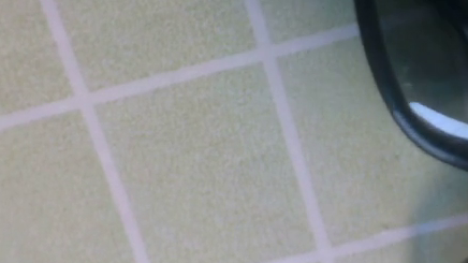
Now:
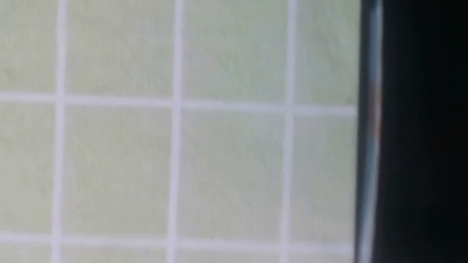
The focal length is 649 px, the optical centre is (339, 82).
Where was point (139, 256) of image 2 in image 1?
out of view
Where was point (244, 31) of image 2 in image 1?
out of view
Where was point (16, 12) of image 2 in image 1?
out of view
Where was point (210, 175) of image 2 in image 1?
out of view
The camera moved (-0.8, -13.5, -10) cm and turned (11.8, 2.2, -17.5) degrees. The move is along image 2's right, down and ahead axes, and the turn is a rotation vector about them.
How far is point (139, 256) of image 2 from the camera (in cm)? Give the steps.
Same point in image 1: out of view, so can't triangulate
Estimated depth ≈ 22.6 cm
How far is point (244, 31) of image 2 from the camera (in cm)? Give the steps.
Same point in image 1: out of view, so can't triangulate
Estimated depth ≈ 22.3 cm
